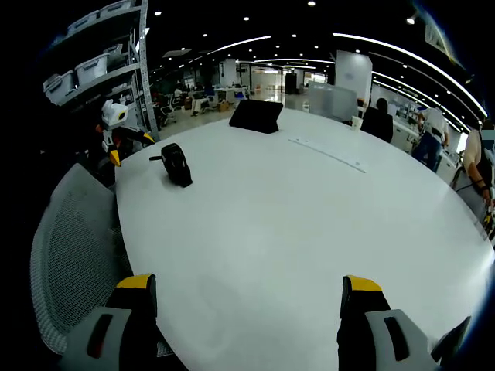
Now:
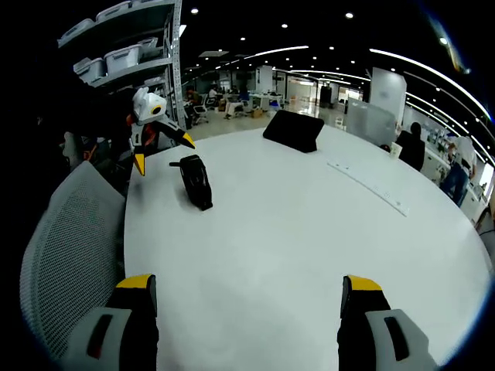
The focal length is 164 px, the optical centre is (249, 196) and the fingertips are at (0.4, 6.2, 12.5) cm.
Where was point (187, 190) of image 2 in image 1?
[169, 174]
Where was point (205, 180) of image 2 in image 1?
[184, 162]
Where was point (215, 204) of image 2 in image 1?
[194, 181]
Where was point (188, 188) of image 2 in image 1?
[170, 171]
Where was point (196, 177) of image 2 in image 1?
[176, 160]
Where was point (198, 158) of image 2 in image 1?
[176, 145]
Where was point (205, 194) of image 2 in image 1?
[185, 174]
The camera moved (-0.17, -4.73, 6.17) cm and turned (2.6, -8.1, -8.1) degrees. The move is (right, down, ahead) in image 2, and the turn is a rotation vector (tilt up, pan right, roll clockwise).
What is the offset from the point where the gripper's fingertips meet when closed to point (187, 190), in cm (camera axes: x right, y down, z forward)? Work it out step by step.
Same point in image 1: (169, 174)
Lens distortion: too large to triangulate
Depth ≈ 32.3 cm
Right of the camera ≈ -12.8 cm
Down from the camera ≈ -1.2 cm
Offset = (right, down, depth) − fingertips = (-12.8, -1.2, 32.3) − (0.4, 6.2, 12.5) = (-13.2, -7.4, 19.8) cm
Would the fingertips close on that exact spot? no
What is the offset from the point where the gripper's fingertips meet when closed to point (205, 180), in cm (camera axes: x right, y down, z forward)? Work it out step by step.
Same point in image 1: (184, 162)
Lens distortion: too large to triangulate
Depth ≈ 30.9 cm
Right of the camera ≈ -8.6 cm
Down from the camera ≈ -3.1 cm
Offset = (right, down, depth) − fingertips = (-8.6, -3.1, 30.9) − (0.4, 6.2, 12.5) = (-9.0, -9.3, 18.4) cm
Would the fingertips close on that exact spot? no
